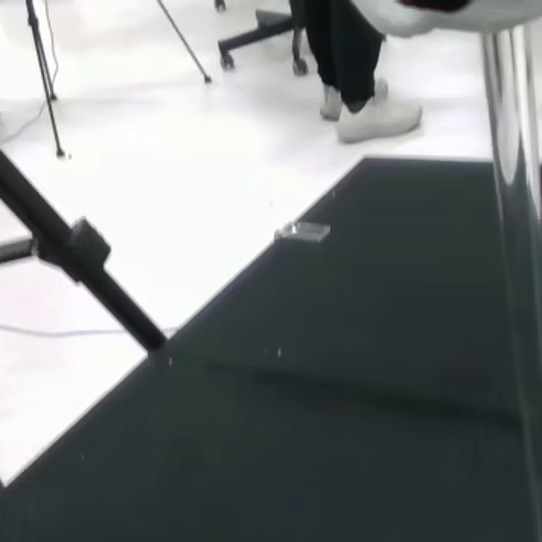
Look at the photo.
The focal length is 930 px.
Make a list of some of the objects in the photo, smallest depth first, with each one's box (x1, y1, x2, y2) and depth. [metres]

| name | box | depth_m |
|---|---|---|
| clear tape piece | [276, 221, 330, 242] | 0.806 |
| white shoe | [336, 97, 422, 143] | 2.905 |
| white shoe | [320, 79, 388, 122] | 3.088 |
| office chair base | [218, 2, 309, 76] | 3.813 |

